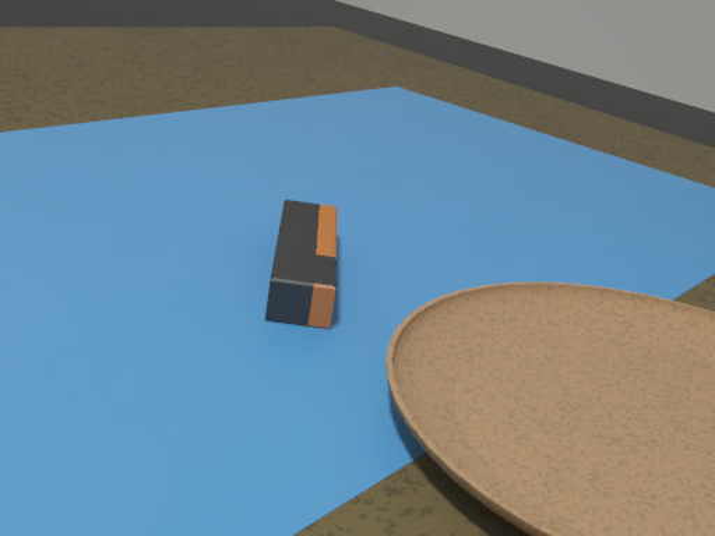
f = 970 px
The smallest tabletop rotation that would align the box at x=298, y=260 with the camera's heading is 4 degrees.
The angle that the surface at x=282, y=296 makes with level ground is 90 degrees.
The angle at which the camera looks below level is 22 degrees.
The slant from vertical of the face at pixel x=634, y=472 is 90 degrees.
